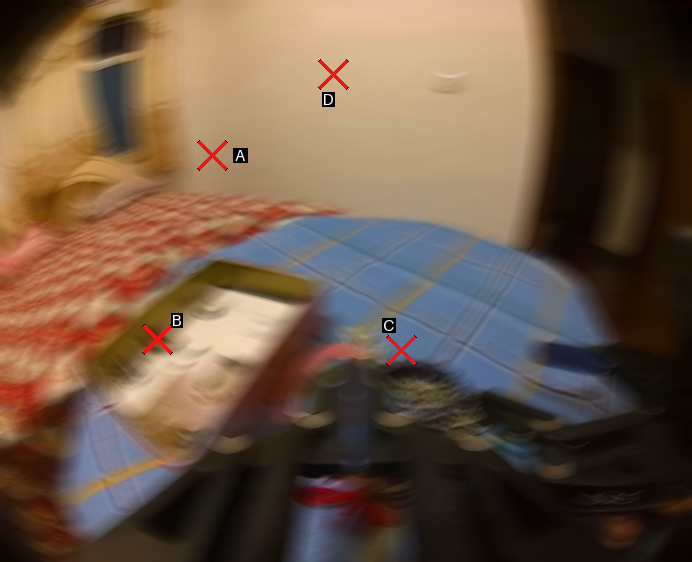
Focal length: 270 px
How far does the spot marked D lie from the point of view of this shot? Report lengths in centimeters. 108.6cm
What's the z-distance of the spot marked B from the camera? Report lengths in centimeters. 21.5cm
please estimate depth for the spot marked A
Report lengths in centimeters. 193.2cm
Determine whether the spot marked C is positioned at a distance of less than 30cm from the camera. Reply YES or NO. YES
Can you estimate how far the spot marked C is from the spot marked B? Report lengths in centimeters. 24.0cm
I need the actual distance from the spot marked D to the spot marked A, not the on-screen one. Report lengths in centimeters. 143.0cm
